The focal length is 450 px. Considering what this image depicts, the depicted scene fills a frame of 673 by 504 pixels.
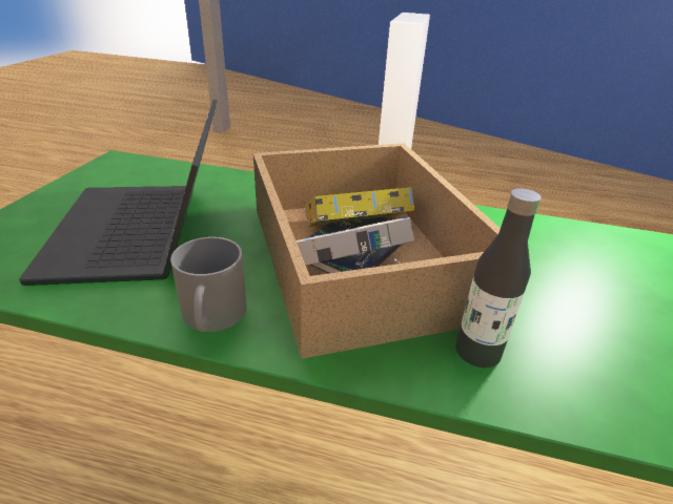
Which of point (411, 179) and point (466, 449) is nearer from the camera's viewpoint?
point (411, 179)

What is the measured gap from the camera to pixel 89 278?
68.2cm

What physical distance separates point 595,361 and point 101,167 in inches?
40.77

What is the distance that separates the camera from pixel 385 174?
0.918 meters

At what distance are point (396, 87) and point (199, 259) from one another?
4.450 feet

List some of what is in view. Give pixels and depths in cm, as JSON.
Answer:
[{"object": "box", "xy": [355, 240], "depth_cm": 69.5}, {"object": "mug", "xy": [211, 287], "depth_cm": 57.3}, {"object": "bottle", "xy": [498, 285], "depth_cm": 50.8}]

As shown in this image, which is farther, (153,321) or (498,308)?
(153,321)

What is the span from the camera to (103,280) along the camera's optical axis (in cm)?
68.7

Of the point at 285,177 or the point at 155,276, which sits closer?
the point at 155,276

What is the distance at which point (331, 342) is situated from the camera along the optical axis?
1.899 ft

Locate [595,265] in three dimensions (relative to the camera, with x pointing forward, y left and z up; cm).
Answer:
(78.7, -44.9, -2.3)

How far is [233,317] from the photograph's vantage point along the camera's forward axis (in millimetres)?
619

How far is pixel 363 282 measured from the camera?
53.8 centimetres

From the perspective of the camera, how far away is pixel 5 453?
4.043 feet

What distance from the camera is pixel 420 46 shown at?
5.500 ft

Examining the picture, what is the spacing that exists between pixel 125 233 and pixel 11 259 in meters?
0.173

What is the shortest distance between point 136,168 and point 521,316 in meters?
0.866

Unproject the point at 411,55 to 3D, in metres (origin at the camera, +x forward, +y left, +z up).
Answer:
(1.681, -0.279, 0.731)
